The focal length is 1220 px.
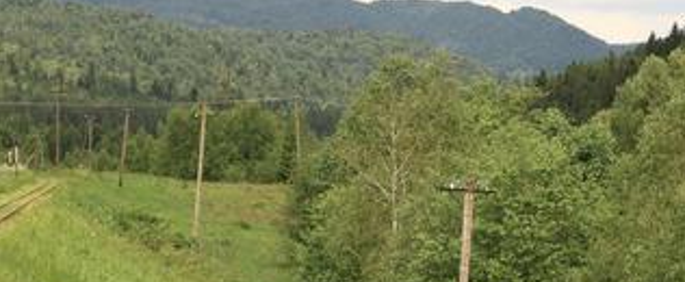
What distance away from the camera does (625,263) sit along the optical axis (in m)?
34.5

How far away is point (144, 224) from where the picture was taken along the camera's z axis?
57519 millimetres

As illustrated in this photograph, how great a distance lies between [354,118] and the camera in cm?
5051

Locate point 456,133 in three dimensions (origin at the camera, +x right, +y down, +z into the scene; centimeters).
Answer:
(449, -29, 4903)

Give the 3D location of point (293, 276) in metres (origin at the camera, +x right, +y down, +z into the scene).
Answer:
(-2.28, 6.34, 56.85)

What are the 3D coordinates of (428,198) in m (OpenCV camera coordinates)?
(2.50, 1.70, 36.21)

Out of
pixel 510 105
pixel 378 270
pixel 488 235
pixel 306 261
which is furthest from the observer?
pixel 510 105

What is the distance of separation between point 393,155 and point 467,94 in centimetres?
695

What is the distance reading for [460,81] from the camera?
50.5 metres

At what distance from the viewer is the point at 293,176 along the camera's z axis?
69.7 meters

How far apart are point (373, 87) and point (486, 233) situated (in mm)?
17593

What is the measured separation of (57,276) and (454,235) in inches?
511

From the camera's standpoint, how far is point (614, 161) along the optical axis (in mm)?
51286

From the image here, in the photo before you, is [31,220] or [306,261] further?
[306,261]

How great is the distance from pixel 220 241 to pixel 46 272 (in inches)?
1573

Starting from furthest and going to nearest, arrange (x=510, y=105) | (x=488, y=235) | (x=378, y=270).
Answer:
(x=510, y=105), (x=378, y=270), (x=488, y=235)

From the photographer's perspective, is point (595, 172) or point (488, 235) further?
point (595, 172)

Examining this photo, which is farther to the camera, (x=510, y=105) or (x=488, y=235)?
(x=510, y=105)

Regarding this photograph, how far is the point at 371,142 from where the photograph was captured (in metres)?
48.8

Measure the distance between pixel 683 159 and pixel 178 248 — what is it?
2107 cm

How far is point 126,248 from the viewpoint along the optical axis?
1627 inches

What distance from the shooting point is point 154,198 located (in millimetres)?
73811

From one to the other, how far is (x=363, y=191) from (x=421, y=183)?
3381 millimetres
